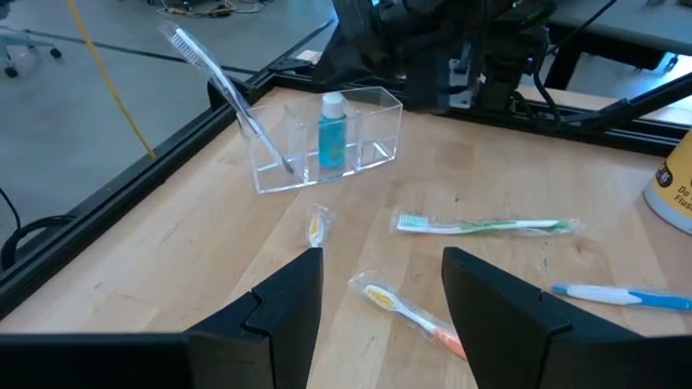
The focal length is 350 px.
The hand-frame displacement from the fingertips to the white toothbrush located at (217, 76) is 14.3 cm to the left, 5.1 cm up and 27.4 cm forward.
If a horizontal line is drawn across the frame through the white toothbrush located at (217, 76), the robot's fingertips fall below it.
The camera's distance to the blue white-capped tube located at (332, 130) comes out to 39.5 cm.
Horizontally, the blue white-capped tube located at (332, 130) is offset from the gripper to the left.
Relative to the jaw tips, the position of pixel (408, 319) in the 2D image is lower.
